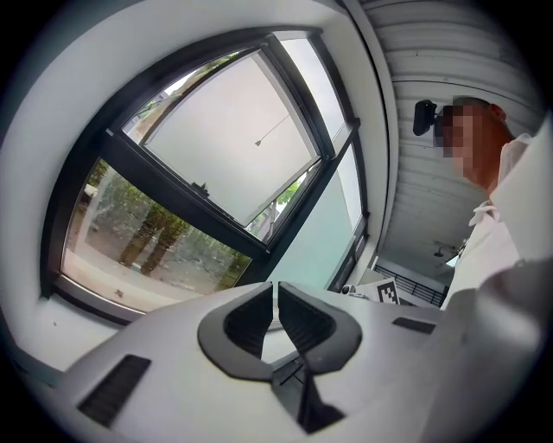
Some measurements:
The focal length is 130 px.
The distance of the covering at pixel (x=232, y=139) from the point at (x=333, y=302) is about 808mm.
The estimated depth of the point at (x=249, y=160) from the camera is 745mm.
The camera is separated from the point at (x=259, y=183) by 858mm.
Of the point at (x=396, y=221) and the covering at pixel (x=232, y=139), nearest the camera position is the covering at pixel (x=232, y=139).
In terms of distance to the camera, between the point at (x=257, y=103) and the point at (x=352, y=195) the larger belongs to the point at (x=352, y=195).
